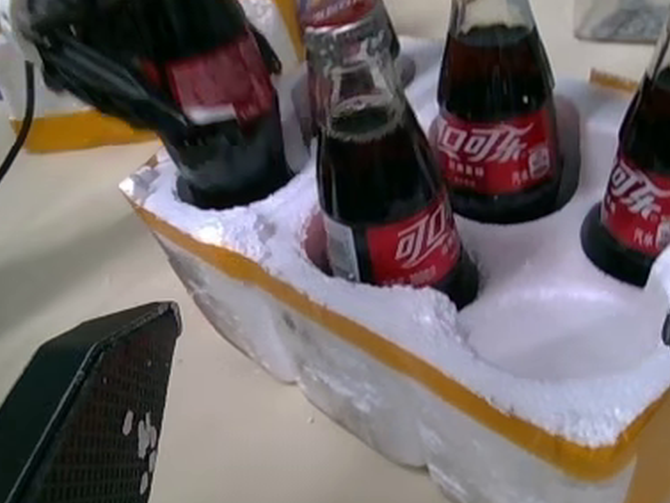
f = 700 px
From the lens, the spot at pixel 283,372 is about 33.3 cm away.
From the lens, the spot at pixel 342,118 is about 23.2 cm away.
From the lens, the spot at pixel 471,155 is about 28.8 cm away.
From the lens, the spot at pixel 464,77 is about 27.7 cm away.
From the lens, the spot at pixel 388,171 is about 23.6 cm away.
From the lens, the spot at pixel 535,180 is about 29.0 cm away.
